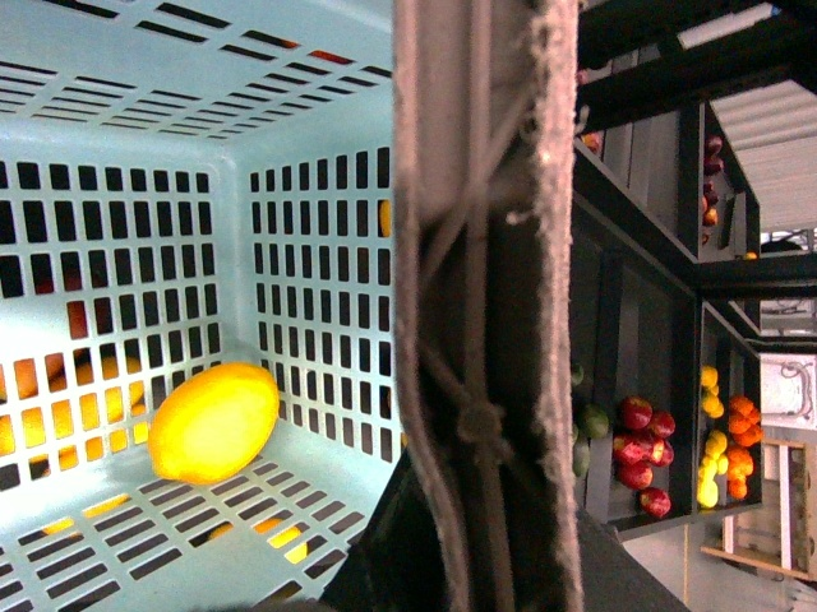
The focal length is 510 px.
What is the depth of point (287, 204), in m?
0.31
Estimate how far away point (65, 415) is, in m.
0.27
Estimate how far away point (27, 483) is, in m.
0.26
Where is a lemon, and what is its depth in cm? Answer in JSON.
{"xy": [213, 422], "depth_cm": 29.6}
